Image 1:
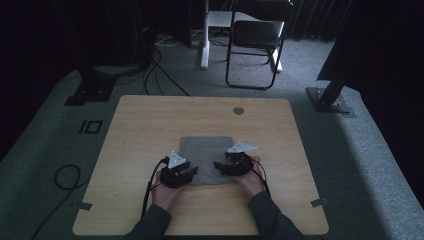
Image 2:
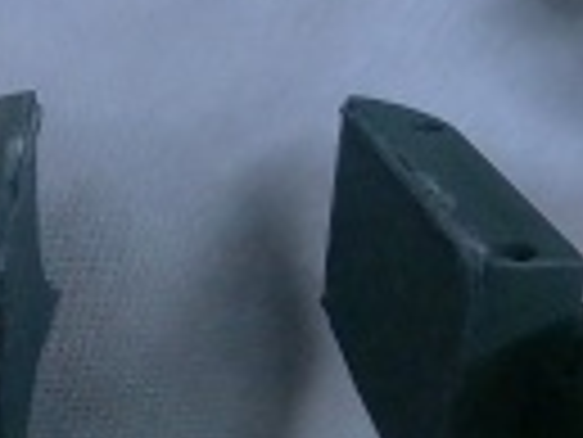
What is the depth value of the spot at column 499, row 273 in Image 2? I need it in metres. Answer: 0.079
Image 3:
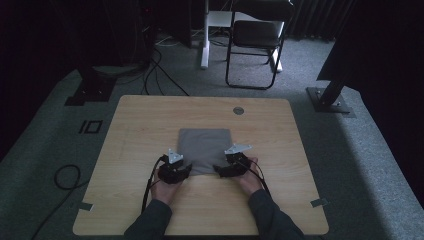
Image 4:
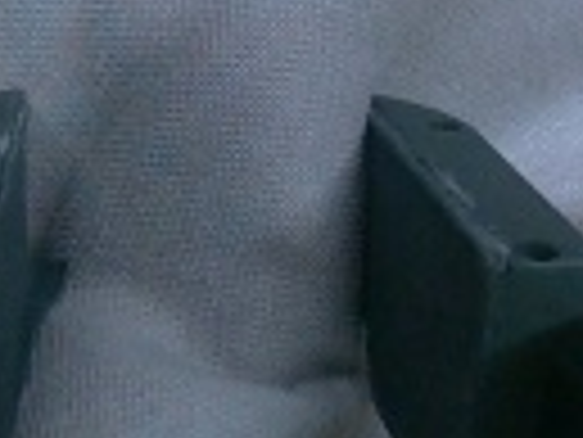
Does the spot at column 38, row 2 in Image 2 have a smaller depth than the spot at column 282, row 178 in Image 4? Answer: no
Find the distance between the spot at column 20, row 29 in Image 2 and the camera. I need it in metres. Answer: 0.175
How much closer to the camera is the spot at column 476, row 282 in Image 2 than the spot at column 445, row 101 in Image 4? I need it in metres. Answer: 0.027
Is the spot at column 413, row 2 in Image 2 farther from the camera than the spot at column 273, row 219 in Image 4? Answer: yes
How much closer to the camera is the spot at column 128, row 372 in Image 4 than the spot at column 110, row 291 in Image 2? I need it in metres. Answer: 0.057
